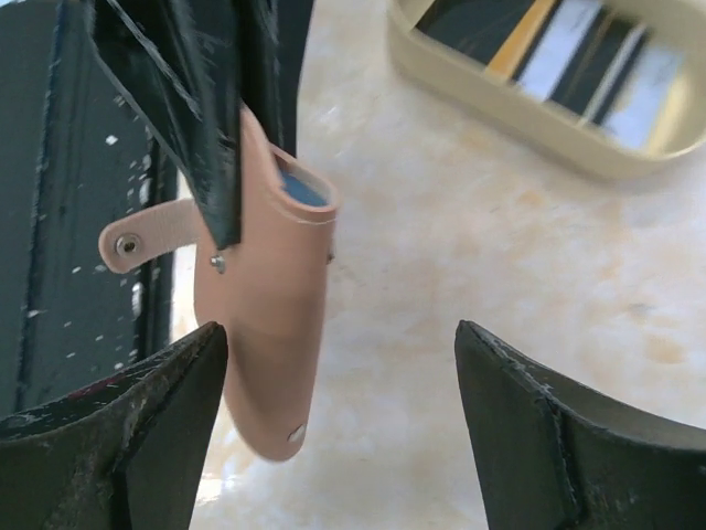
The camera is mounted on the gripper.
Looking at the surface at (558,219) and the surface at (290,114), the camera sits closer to the surface at (290,114).
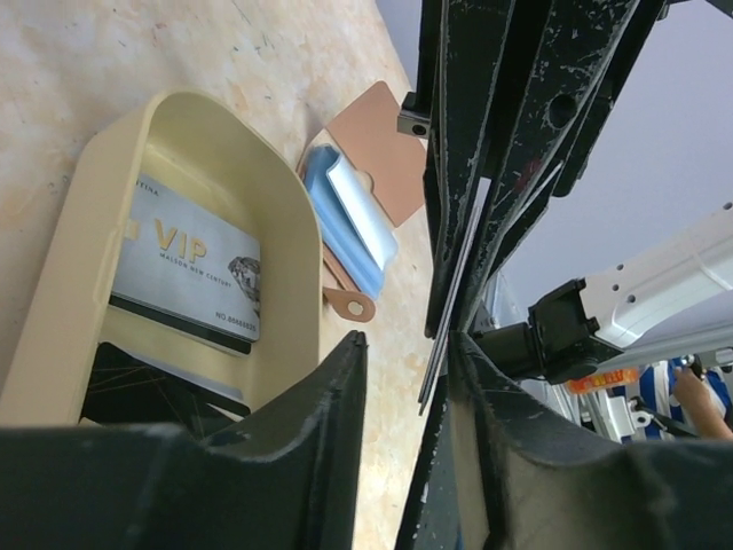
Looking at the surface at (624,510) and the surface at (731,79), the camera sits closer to the surface at (624,510).
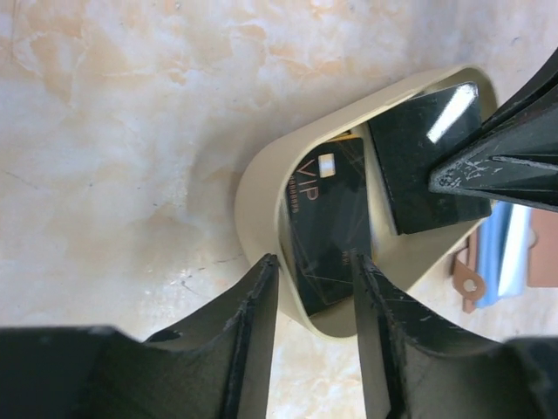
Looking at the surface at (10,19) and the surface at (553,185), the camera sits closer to the surface at (10,19).
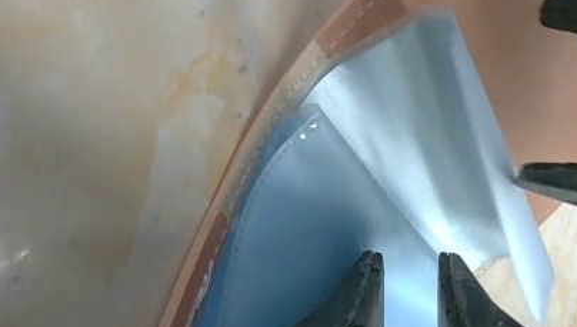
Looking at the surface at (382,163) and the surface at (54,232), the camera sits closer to the surface at (54,232).
